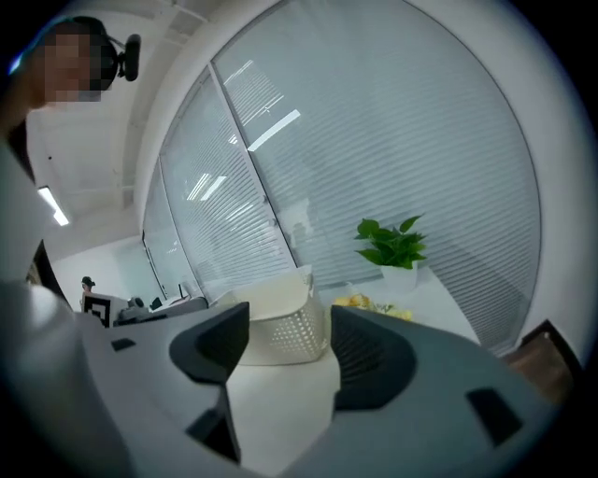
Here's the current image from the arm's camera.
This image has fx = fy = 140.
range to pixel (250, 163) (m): 0.555
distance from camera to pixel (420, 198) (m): 0.335
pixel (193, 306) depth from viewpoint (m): 0.177
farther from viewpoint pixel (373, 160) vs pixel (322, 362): pixel (373, 160)
